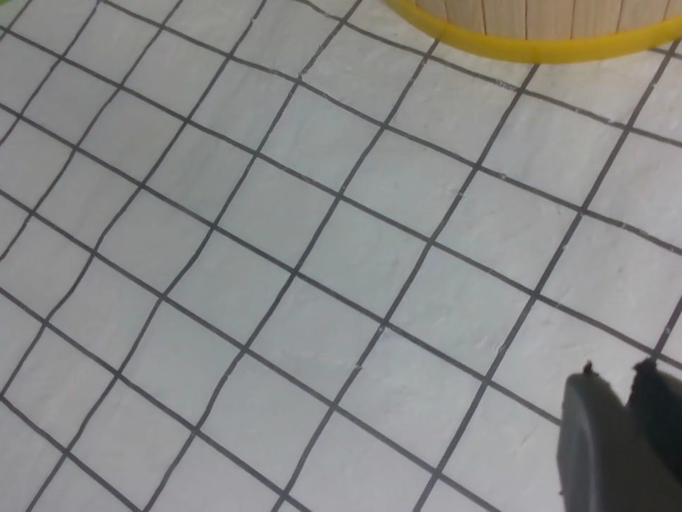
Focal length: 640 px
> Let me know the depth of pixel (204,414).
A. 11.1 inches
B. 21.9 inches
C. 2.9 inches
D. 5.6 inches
A. 11.1 inches
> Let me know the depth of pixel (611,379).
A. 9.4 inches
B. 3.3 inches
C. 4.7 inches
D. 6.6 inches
A. 9.4 inches
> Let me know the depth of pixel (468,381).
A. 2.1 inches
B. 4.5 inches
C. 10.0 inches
C. 10.0 inches
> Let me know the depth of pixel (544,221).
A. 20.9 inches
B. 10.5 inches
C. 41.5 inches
B. 10.5 inches
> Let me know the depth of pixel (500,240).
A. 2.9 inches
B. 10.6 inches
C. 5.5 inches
B. 10.6 inches
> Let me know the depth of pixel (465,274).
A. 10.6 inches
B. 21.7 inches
A. 10.6 inches
